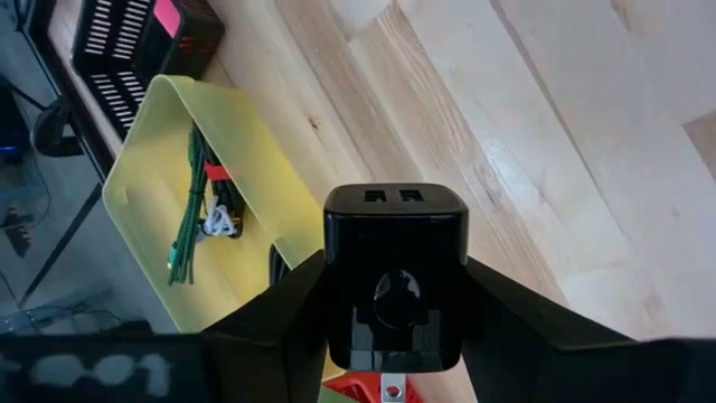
> When the yellow tray at (148, 180) is moved to the small black charger block at (396, 223), does it go right or left in the photo?
Right.
> What is the depth of the small black charger block at (396, 223) relative to the yellow tray at (148, 180), as seen from the camera: farther or closer?
Closer.
> Is the small black charger block at (396, 223) more than 50 millimeters wide from edge to edge? Answer yes or no.
No.
